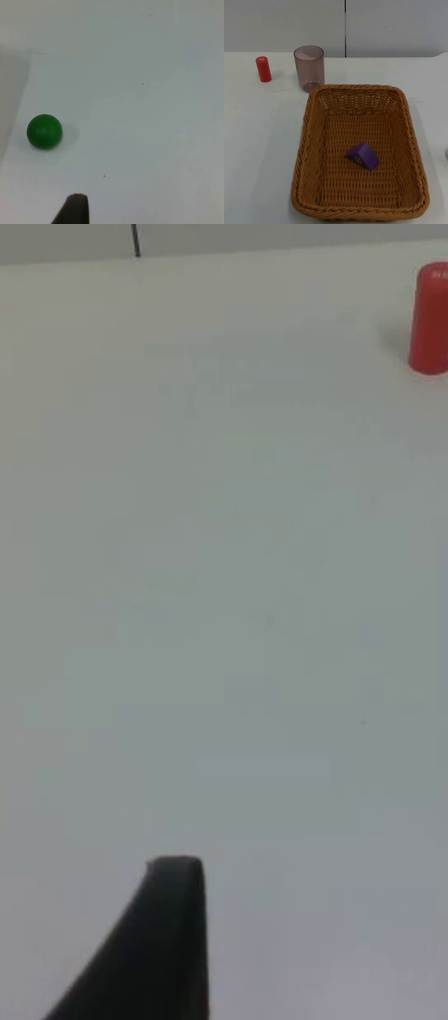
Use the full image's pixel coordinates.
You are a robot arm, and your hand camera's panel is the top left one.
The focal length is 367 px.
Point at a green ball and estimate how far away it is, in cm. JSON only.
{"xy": [43, 132], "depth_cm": 45.2}
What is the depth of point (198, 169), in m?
0.46
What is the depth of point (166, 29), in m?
0.65
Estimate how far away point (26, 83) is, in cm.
55.6
